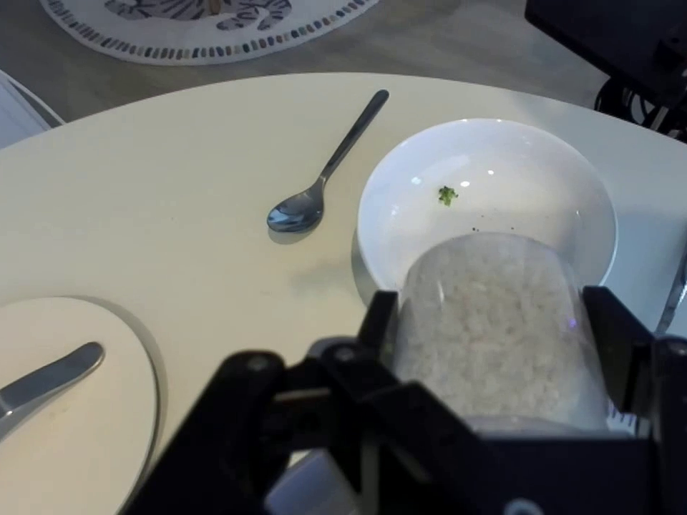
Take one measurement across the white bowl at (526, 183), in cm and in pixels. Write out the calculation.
Real size ≈ 17.7 cm
Edges: (359, 207), (609, 199)
Apparent size = √((609 − 359)² + (207 − 199)²) = 250 px
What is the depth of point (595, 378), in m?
0.136
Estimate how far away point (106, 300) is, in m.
0.418
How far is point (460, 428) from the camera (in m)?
0.089
